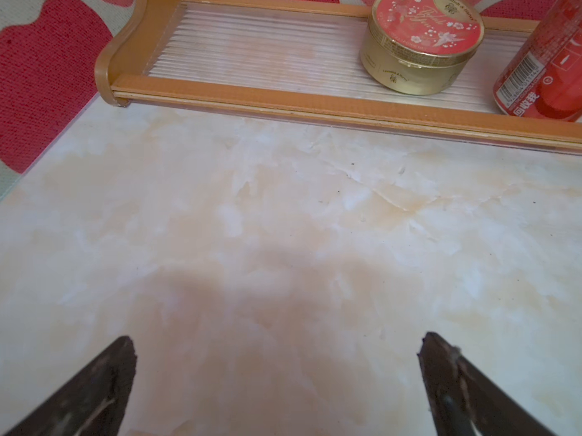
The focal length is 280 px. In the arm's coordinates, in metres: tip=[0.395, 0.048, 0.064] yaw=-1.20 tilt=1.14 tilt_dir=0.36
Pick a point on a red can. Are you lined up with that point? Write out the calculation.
Red can: pixel (566, 48)
Where the gripper would land if lowered straight down: (270, 369)
Error right in the picture ~ 0.197 m
Error up in the picture ~ 0.167 m
Picture right, in the arm's axes = (cos(yaw), sin(yaw)) = (cos(-1.20), sin(-1.20)) = (0.362, -0.932)
Picture up, in the arm's axes = (-sin(yaw), cos(yaw)) = (0.932, 0.362)
Move = error right * picture right + error up * picture up = 0.197 * (0.362, -0.932) + 0.167 * (0.932, 0.362) = (0.227, -0.123) m
New position = tip + move = (0.395, 0.048) + (0.227, -0.123) = (0.622, -0.075) m
Distance to move = sqrt(0.227**2 + (-0.123)**2) = 0.258 m
Lined up (within 0.02 m)? 0.258 >= 0.02, so no
